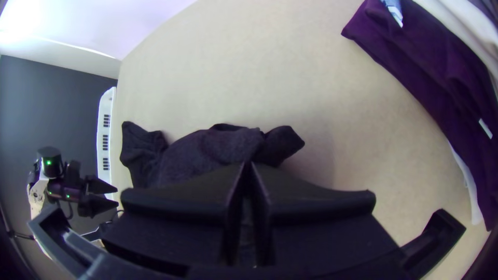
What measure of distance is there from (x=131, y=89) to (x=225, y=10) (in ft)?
1.371

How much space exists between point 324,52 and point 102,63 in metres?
1.429

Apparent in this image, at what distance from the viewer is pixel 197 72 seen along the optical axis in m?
0.307

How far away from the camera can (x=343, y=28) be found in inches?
7.00

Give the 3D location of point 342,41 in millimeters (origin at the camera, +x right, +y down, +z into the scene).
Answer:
(112, -92, 179)

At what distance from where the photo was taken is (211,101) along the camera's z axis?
10.99 inches

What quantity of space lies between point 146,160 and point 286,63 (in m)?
0.371

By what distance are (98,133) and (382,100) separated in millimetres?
1252

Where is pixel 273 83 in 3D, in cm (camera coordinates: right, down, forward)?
(3.0, -4.5, 22.5)

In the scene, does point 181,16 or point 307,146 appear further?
point 181,16

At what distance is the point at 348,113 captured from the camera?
0.172 meters

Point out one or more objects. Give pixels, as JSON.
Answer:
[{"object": "dark purple folded garment", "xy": [441, 87]}]

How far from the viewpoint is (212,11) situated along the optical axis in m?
0.311

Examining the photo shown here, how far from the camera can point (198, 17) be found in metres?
0.334

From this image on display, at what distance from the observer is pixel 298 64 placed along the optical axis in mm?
208

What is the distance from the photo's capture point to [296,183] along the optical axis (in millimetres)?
61

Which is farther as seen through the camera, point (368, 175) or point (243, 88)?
point (243, 88)

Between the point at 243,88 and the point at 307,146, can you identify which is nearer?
the point at 307,146
